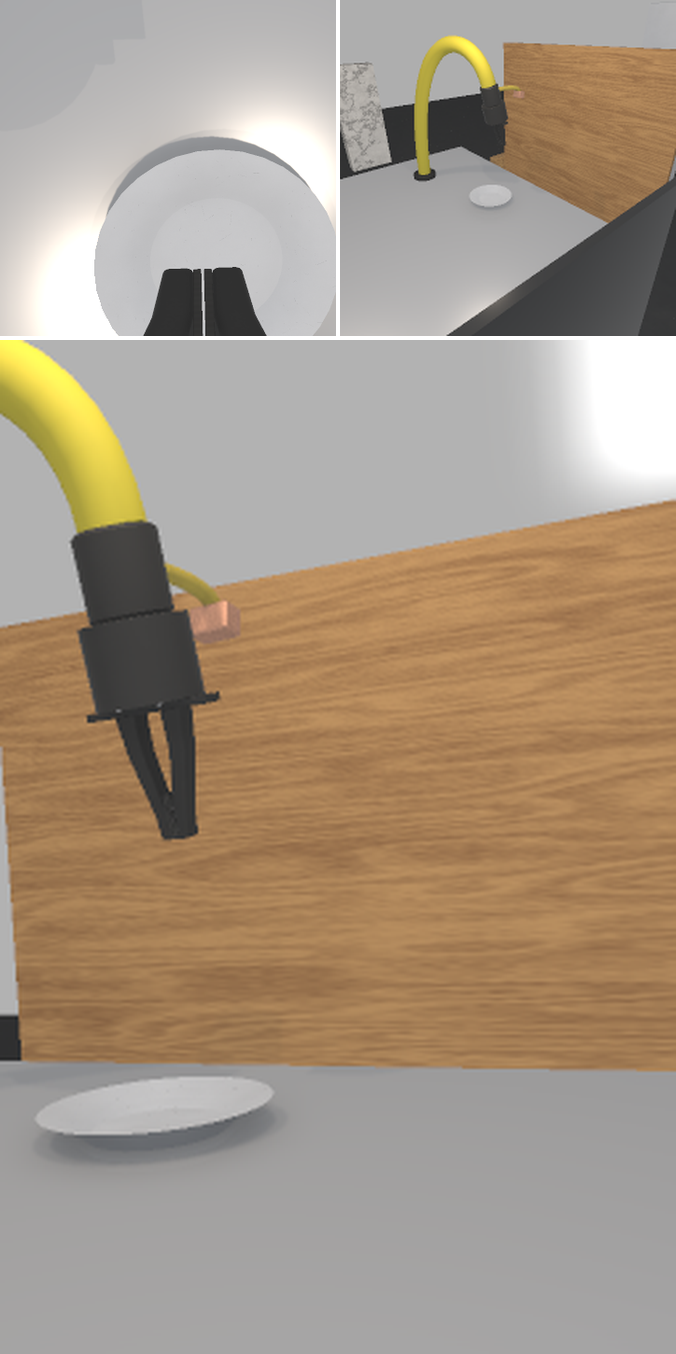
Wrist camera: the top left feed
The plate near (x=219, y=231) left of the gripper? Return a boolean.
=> false
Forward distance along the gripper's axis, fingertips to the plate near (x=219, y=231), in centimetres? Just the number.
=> 17.4
